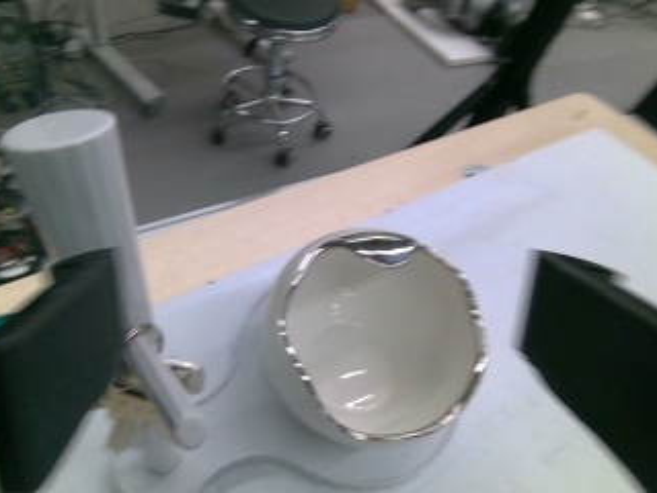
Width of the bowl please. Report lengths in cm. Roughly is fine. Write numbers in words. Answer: Thirteen centimetres
